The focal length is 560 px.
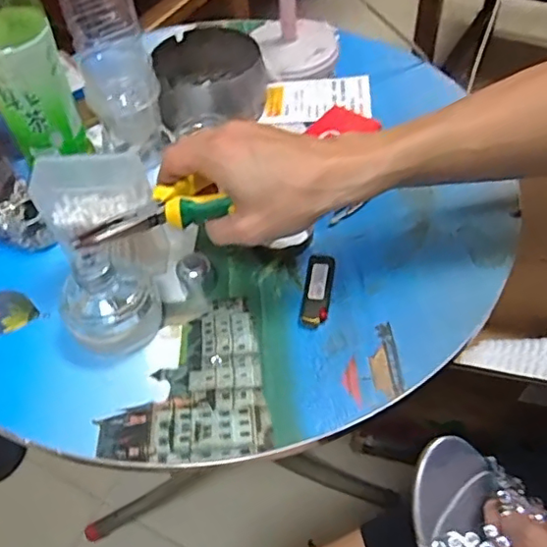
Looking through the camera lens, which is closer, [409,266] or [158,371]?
[158,371]

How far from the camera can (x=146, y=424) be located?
397 mm

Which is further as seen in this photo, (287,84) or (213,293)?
(287,84)

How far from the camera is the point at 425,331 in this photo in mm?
436

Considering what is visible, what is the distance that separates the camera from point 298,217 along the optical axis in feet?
1.318

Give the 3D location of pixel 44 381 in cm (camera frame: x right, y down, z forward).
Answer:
(-17.7, 8.4, 42.4)

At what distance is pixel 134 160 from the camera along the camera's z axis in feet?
1.442

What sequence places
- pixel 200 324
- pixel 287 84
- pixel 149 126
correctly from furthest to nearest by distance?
1. pixel 287 84
2. pixel 149 126
3. pixel 200 324

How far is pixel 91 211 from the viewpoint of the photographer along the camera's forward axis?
17.22 inches

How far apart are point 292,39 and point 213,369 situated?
0.418m

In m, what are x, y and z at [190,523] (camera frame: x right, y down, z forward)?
(-0.129, 0.386, 0.820)

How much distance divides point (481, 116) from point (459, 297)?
0.133m

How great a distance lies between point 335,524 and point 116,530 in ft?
1.083

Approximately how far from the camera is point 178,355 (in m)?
0.435

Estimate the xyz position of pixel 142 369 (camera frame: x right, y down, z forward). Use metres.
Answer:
(-0.102, 0.075, 0.429)

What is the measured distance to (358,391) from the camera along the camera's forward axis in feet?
1.326

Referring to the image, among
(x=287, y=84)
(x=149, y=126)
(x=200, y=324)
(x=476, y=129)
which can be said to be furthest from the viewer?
(x=287, y=84)

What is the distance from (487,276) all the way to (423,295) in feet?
0.179

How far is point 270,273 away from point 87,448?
0.670ft

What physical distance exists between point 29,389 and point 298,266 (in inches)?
9.30

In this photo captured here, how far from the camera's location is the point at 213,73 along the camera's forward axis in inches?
26.13

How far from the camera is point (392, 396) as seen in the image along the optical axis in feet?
1.311

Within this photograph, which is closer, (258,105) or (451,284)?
(451,284)
